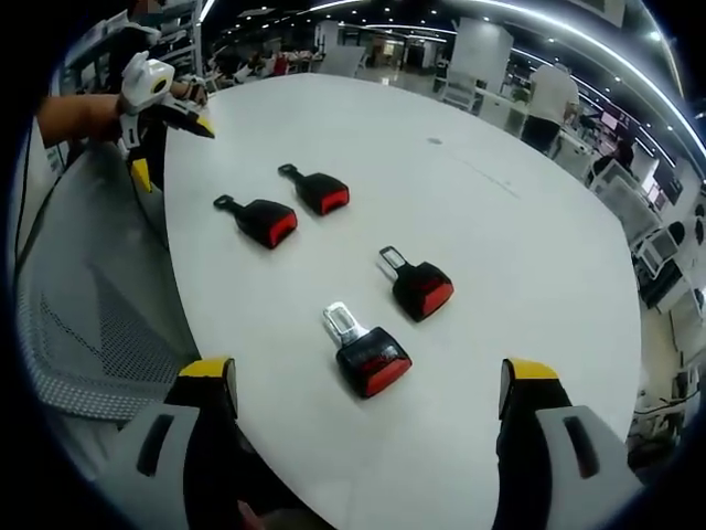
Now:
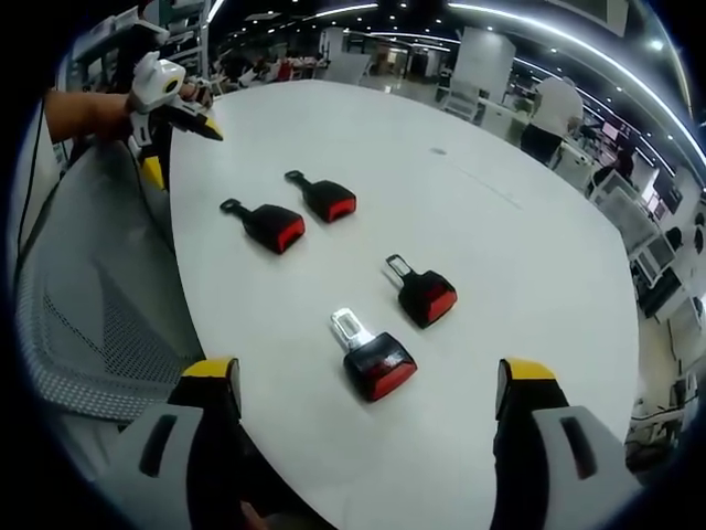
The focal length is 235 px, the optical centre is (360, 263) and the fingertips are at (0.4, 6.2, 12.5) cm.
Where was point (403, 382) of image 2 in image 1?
[397, 378]
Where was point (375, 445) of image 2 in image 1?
[370, 442]
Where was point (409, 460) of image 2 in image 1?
[406, 457]
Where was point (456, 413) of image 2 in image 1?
[453, 408]
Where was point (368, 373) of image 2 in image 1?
[362, 369]
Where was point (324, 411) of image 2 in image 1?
[319, 407]
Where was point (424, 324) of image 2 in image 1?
[418, 317]
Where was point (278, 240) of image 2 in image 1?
[270, 234]
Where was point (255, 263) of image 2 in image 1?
[248, 258]
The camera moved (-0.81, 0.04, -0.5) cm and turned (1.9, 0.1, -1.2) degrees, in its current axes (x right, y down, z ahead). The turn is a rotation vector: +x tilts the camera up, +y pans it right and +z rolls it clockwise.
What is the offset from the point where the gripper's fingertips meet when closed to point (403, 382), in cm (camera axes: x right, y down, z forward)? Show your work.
Match in image 1: (397, 378)
Lens distortion: small
With the camera's turn undone = (397, 378) rotated by (-1.9, -0.1, 1.2) degrees = (395, 389)
Disparity in x = 395 - 403 = -8 px, too small to triangulate
Depth by eye ~ 18.9 cm
Right of the camera ~ 3.8 cm
Down from the camera ~ 10.7 cm
From the fingertips = (right, down, depth) - fingertips = (3.8, 10.7, 18.9) - (0.4, 6.2, 12.5) = (3.4, 4.5, 6.4) cm
Between the fingers? no
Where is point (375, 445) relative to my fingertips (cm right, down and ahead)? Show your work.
Match in image 1: (370, 442)
Lens distortion: too large to triangulate
Depth by eye ~ 15.3 cm
Right of the camera ~ 1.3 cm
Down from the camera ~ 15.3 cm
From the fingertips = (right, down, depth) - fingertips = (1.3, 15.3, 15.3) - (0.4, 6.2, 12.5) = (0.9, 9.1, 2.8) cm
Between the fingers? no
